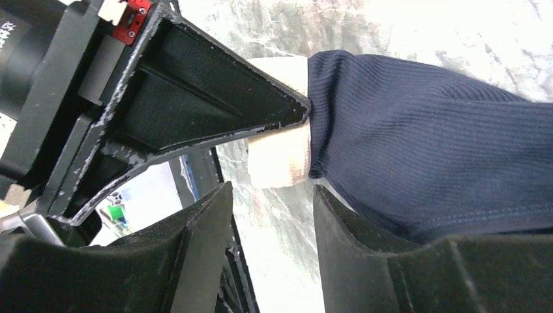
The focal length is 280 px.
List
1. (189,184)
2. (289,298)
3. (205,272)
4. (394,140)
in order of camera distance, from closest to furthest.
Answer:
(205,272) < (394,140) < (289,298) < (189,184)

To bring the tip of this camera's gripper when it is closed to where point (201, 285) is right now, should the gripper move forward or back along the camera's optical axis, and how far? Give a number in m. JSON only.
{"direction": "back", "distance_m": 0.056}

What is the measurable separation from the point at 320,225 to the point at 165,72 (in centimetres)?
9.2

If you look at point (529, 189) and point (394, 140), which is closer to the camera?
point (529, 189)

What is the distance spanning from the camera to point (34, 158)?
0.107 meters

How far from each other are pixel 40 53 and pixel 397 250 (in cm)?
14.0

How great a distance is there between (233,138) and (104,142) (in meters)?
0.055

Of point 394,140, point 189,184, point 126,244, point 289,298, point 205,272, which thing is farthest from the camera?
point 189,184

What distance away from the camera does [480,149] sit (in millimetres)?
108

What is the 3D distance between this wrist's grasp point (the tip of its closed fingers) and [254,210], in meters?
0.125

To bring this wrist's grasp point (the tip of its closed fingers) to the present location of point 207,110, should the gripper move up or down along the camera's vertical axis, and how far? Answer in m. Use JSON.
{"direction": "up", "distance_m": 0.039}

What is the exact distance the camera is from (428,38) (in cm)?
12.2

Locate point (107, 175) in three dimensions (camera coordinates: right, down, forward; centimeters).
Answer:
(-7.8, 0.9, 12.6)

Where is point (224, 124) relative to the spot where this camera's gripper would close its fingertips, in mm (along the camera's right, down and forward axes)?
(-22, -33, -14)

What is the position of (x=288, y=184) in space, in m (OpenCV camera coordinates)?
(0.004, 0.016, 0.153)

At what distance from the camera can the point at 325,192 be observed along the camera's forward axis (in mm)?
128

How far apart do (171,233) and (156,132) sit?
0.063m

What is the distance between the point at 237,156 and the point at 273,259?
10.3 cm

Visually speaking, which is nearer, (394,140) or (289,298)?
(394,140)

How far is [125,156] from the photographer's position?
0.122m

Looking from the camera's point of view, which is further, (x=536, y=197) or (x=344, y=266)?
(x=536, y=197)

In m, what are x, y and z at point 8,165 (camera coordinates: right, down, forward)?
(-0.103, 0.004, 0.105)

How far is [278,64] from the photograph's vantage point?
14.8cm

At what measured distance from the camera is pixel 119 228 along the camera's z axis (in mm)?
749

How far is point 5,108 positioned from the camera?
0.113 m

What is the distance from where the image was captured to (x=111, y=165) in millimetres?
125

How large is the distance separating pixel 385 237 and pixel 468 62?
8.6 cm
